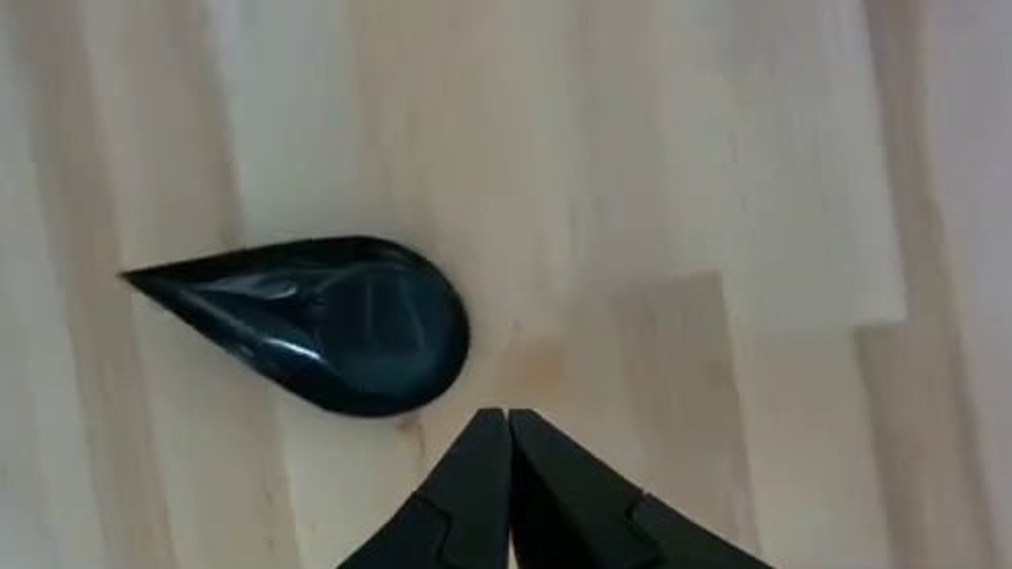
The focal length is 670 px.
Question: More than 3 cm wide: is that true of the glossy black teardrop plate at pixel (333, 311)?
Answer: yes

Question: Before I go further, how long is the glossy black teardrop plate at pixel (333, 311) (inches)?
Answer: 3.0 in

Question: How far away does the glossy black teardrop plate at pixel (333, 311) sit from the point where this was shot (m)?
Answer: 0.182 m

